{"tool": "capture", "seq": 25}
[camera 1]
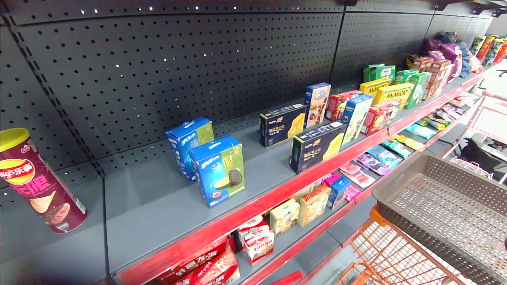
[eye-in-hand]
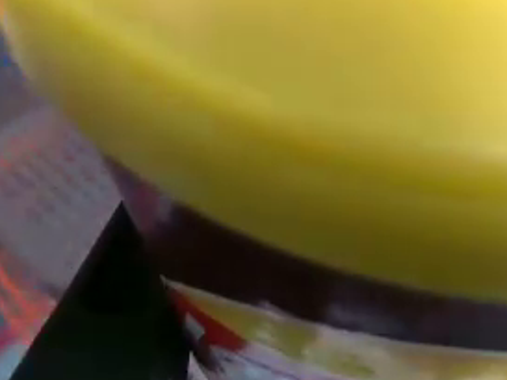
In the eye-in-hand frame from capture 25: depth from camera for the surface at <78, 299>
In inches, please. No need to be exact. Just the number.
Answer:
3
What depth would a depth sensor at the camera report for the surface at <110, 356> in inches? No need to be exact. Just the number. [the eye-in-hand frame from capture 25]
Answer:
3
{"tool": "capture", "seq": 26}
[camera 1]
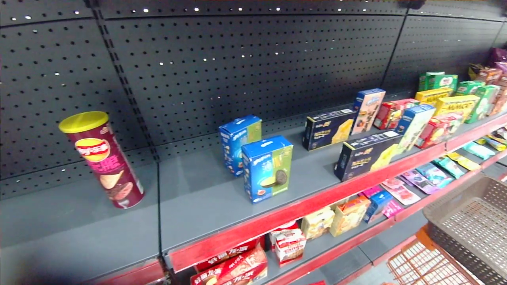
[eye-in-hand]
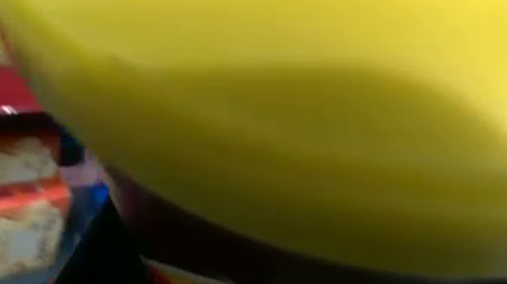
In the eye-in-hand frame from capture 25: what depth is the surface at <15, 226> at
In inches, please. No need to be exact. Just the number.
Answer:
13
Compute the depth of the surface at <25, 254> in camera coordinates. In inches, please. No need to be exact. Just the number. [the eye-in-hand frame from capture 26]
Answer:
24
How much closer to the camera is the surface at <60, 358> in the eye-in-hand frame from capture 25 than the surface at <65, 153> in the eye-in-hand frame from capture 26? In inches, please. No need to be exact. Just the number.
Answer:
23
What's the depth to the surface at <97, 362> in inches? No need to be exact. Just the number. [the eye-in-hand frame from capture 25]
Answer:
3
